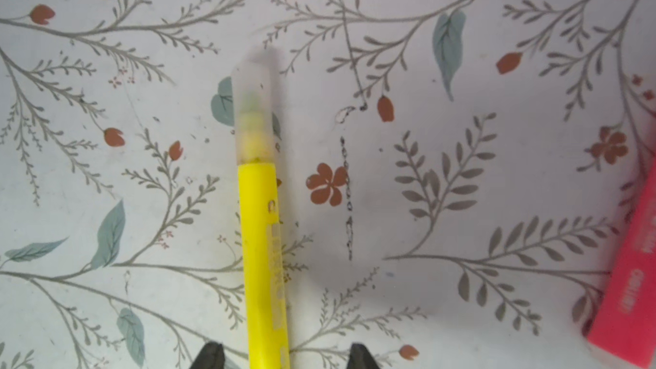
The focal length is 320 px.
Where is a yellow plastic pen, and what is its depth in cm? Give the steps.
Location: (264, 285)
Opposite edges: (243, 251), (280, 248)
Apparent size = √((280 - 243)² + (251 - 248)²) = 37 px
True size ≈ 1.4 cm
Depth = focal length · true size / apparent size = 320 · 1.4 / 37 = 12.1 cm
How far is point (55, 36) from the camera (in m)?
0.142
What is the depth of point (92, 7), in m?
0.141
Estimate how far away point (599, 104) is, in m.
0.124
